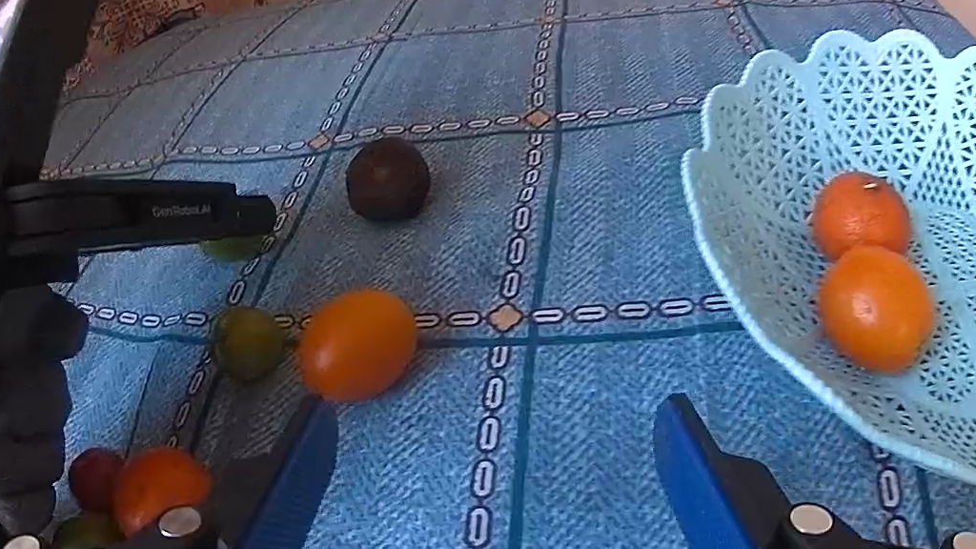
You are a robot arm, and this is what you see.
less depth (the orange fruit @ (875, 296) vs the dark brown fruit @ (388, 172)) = The orange fruit.
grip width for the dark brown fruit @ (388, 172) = 0.039 m.
